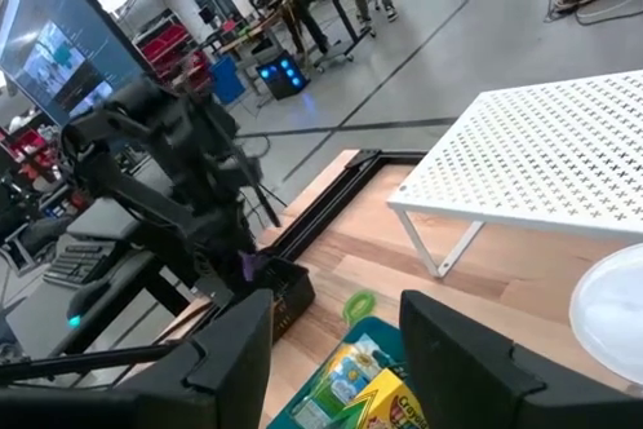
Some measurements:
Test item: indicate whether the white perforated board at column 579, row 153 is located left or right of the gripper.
right
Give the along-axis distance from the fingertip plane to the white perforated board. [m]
around 0.283 meters
